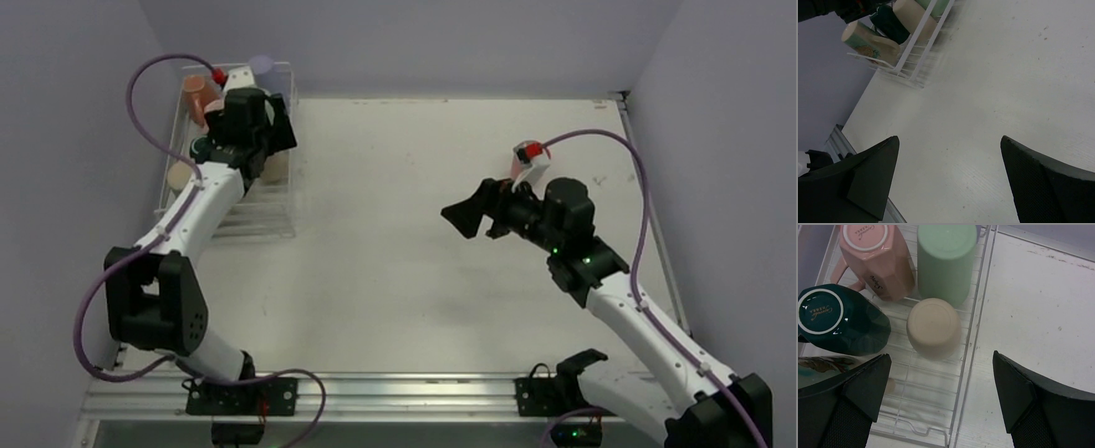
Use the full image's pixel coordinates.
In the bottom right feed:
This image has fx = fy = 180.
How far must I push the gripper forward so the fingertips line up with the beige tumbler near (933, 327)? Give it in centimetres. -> 5.1 centimetres.
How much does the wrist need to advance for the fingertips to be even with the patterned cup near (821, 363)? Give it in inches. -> 1.1 inches.
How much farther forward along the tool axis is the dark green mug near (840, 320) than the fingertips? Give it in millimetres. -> 50 millimetres.
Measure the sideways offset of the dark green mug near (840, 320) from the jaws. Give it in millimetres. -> 99 millimetres left.
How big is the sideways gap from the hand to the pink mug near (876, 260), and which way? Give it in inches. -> 2.7 inches left.
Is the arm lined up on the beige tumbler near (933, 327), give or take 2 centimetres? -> Yes.
